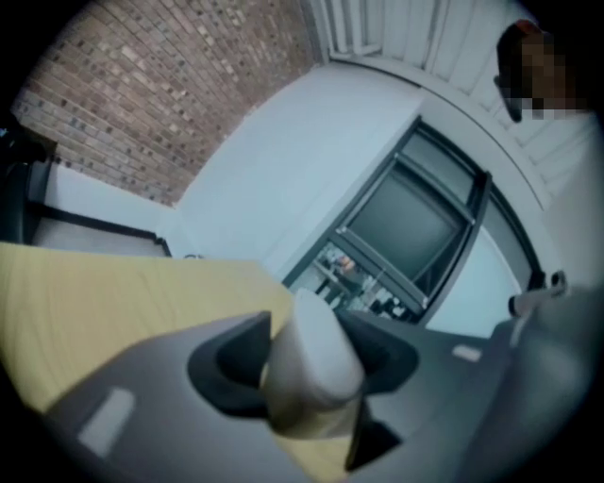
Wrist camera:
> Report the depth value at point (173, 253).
91.3 cm or so.
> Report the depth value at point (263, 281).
40.6 cm or so.
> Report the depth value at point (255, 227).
77.7 cm or so.
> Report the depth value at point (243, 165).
87.8 cm or so.
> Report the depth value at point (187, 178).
94.9 cm or so.
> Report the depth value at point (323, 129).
78.9 cm or so.
